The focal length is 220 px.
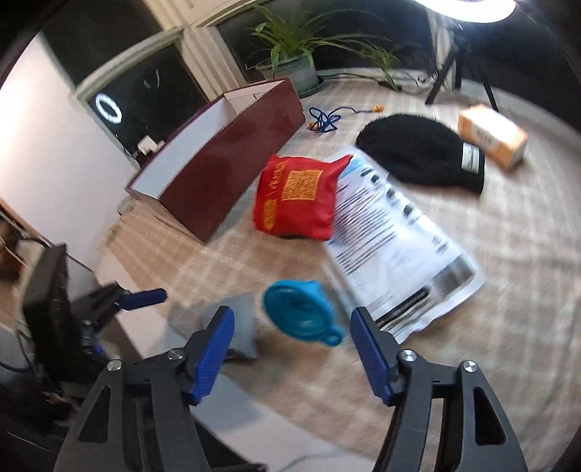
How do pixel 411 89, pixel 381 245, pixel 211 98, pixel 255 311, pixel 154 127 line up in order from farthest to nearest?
pixel 211 98, pixel 154 127, pixel 411 89, pixel 255 311, pixel 381 245

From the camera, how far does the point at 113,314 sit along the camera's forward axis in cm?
17.2

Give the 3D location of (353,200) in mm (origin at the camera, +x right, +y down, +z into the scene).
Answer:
(66, -54, 228)

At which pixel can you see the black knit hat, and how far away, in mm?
(421, 156), 228 mm

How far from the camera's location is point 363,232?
206 mm

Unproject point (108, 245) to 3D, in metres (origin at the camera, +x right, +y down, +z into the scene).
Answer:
(-0.488, -0.016, 0.447)

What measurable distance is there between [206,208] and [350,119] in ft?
0.980

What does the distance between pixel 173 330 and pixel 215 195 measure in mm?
190

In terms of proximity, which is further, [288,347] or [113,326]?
[113,326]

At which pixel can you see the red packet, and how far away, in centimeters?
(295,198), 21.1 centimeters

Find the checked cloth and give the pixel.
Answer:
(508, 290)

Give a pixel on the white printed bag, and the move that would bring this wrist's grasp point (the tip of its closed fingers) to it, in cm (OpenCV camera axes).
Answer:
(395, 243), offset (9.2, -4.4, 5.7)

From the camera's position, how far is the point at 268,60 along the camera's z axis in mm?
452

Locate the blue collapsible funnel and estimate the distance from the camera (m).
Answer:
(299, 312), 0.182 m

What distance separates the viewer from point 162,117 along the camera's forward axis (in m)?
0.539

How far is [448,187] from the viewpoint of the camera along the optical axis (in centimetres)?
21.8

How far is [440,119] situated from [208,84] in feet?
2.426

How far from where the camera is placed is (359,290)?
187mm

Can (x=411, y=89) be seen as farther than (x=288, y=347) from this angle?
Yes

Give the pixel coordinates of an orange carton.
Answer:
(491, 135)

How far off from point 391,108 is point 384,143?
183mm

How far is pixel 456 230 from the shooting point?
0.191 metres

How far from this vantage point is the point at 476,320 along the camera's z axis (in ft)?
0.470
